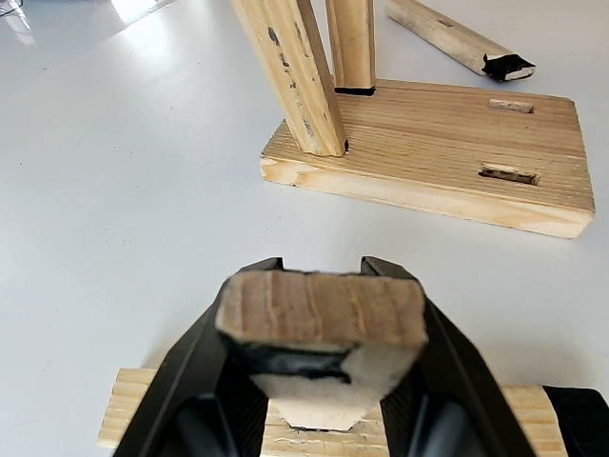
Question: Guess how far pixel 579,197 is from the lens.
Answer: 17.0cm.

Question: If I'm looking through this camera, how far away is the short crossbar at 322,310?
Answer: 5.7cm.

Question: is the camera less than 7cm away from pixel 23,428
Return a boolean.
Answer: False

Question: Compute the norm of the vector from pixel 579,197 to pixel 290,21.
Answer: 19.3cm.

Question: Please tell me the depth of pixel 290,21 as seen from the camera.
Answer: 15.2cm.

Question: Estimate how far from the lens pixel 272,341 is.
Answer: 5.4cm.

